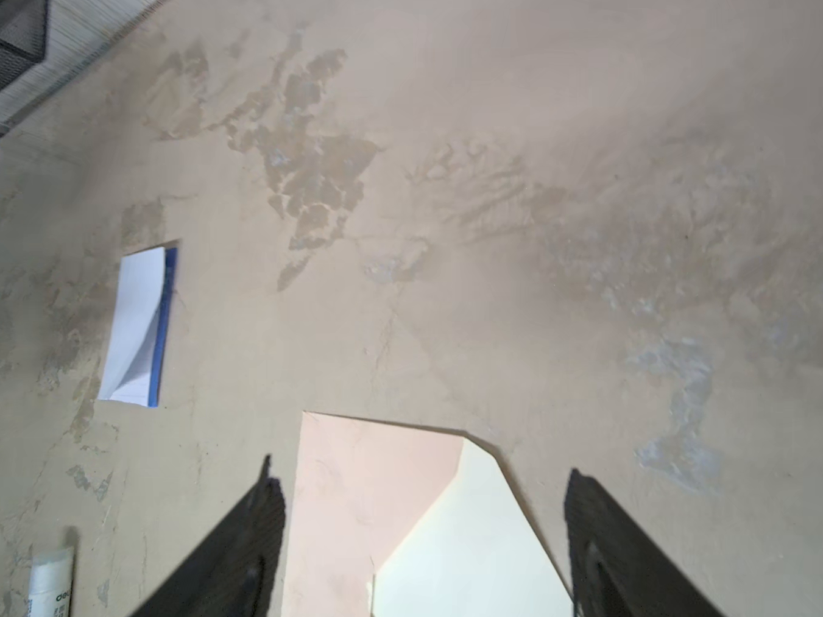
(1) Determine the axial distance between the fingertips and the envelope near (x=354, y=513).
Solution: Approximately 8.9 cm.
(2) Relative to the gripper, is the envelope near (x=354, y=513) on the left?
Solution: Yes.
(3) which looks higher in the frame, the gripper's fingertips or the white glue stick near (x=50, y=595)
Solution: The gripper's fingertips are higher in the frame.
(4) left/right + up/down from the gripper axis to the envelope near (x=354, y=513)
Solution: Aligning the claw with the envelope near (x=354, y=513) in the gripper frame takes 3.9 cm to the left and 13.1 cm down.
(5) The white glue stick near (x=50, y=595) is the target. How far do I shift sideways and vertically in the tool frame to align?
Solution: Go 29.1 cm to the left and 26.8 cm down.
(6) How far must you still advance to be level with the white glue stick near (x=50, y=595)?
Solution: The white glue stick near (x=50, y=595): 12.1 cm.
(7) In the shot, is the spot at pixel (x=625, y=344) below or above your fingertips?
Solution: The spot at pixel (x=625, y=344) appears above the fingertips in the shot.
